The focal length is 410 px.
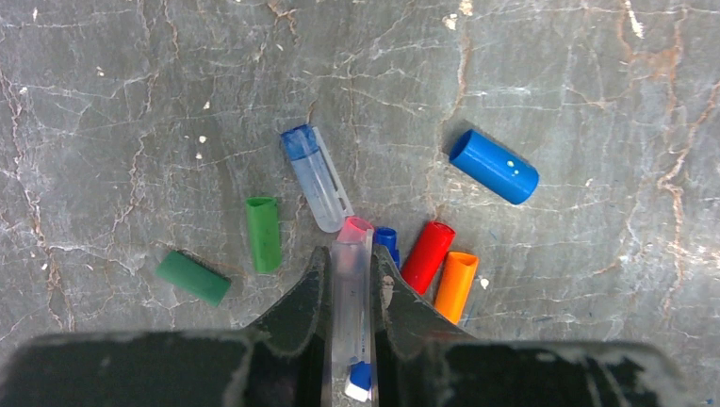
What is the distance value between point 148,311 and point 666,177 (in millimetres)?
230

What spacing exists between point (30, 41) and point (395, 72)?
0.138m

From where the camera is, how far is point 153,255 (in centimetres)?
18.1

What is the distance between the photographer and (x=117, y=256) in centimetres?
18.2

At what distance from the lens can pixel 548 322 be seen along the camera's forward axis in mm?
182

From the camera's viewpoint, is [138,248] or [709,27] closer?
[709,27]

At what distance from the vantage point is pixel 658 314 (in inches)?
7.00

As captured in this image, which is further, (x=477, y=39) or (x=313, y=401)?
(x=477, y=39)

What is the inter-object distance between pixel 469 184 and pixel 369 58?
2.43 inches

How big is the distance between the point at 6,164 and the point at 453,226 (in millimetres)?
189

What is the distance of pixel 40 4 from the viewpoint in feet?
0.484

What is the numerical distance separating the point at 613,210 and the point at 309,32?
0.451ft

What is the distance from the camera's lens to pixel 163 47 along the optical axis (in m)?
0.150

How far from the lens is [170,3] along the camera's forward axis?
0.145m

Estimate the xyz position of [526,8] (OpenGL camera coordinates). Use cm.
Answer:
(5.7, 6.7, -14.0)

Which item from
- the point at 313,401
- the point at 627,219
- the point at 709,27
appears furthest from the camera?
the point at 627,219

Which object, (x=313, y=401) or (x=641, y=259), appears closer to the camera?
(x=313, y=401)

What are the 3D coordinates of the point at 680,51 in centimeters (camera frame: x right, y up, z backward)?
(11.3, 5.3, -14.2)

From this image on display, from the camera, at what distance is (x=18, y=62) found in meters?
0.155

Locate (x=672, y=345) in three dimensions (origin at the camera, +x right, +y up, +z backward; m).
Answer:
(0.141, -0.064, -0.183)

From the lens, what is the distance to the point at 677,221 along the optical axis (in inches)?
6.42

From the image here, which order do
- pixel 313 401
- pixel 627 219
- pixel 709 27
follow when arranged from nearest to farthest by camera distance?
1. pixel 313 401
2. pixel 709 27
3. pixel 627 219

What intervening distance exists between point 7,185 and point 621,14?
250mm
